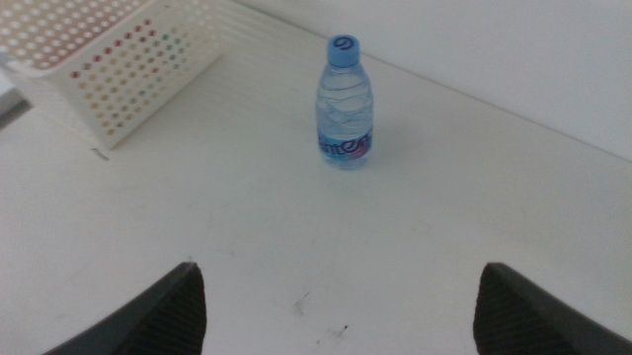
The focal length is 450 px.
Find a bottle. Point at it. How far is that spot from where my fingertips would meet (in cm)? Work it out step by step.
Where the fingertips would meet: at (337, 300), depth ≈ 11.9 cm
Bottle: at (346, 95), depth ≈ 45.2 cm
Ahead = object depth − fingertip depth = 45.2 − 11.9 = 33.3 cm
Right of the fingertips ≈ 3.0 cm
Down from the fingertips ≈ -11.8 cm
Total distance = √(ahead² + right² + down²) = √(33.3² + 3.0² + (-11.8)²) = 35.5 cm
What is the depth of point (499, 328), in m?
0.104
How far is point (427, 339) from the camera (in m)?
0.424
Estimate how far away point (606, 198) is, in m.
0.510
